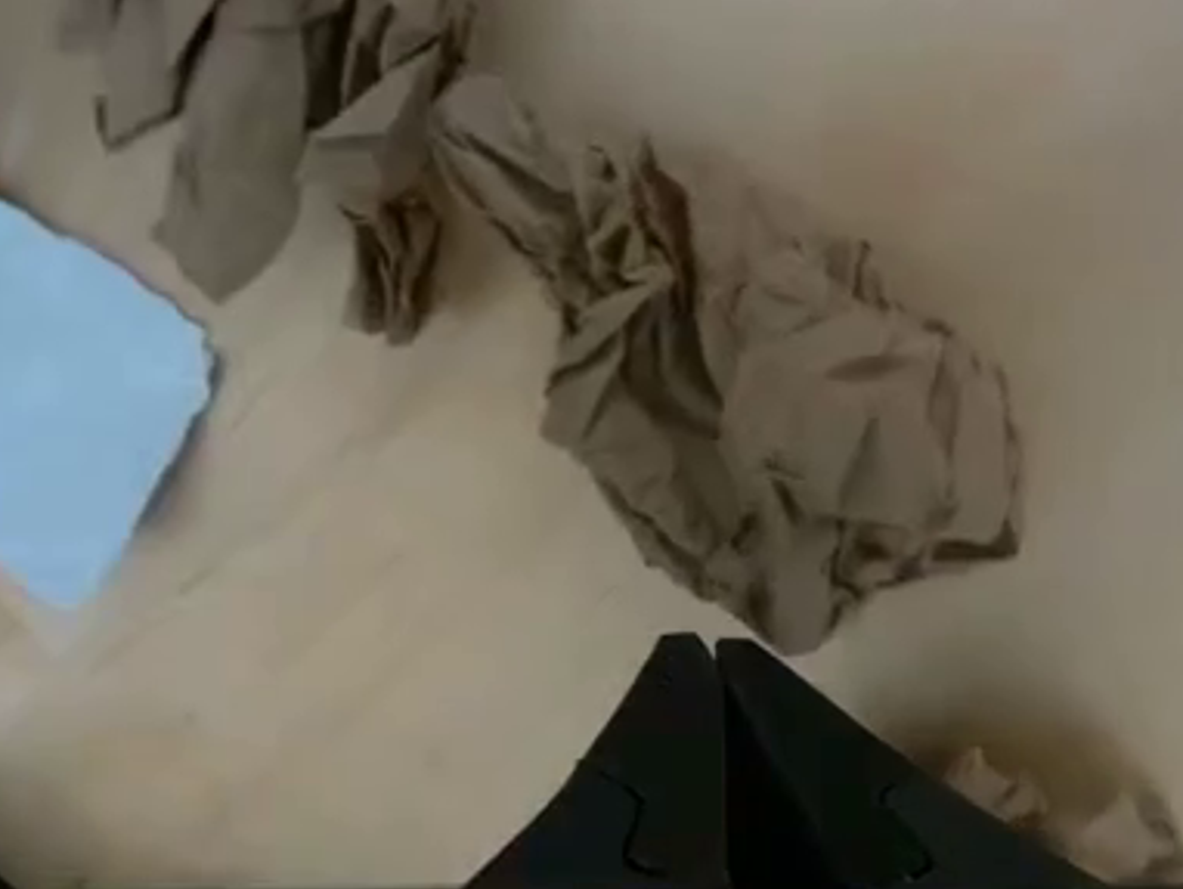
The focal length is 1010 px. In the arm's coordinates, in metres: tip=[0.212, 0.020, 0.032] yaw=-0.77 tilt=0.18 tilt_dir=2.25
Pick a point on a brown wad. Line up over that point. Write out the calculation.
Brown wad: pixel (763, 435)
Where the gripper would land: (749, 552)
Offset right in the image ≈ 0.003 m
Offset up in the image ≈ 0.028 m
Image right, in the arm's axes = (cos(yaw), sin(yaw)) = (cos(-0.77), sin(-0.77)) = (0.718, -0.696)
Image up, in the arm's axes = (-sin(yaw), cos(yaw)) = (0.696, 0.718)
Move = offset right * image right + offset up * image up = 0.003 * (0.718, -0.696) + 0.028 * (0.696, 0.718) = (0.022, 0.018) m
Target = tip + move = (0.212, 0.020) + (0.022, 0.018) = (0.234, 0.038) m
Distance to move = sqrt(0.022^2 + 0.018^2) = 0.028 m
Lined up before the move (within 0.02 m)? 0.028 >= 0.02, so no
